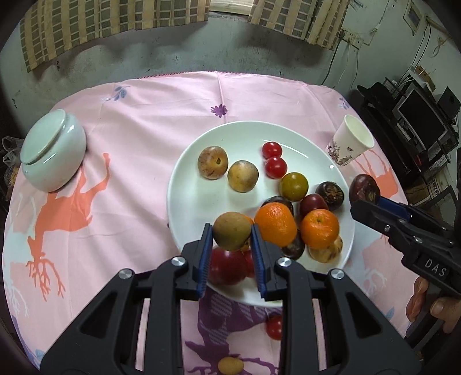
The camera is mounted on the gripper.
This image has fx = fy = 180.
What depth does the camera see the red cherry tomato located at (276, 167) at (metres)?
About 0.235 m from the camera.

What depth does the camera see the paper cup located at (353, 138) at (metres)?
About 0.226 m from the camera.

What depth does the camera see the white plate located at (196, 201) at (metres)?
About 0.216 m from the camera.

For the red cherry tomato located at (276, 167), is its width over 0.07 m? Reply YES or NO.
NO.

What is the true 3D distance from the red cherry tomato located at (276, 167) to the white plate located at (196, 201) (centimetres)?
Somewhere around 11.5 cm.

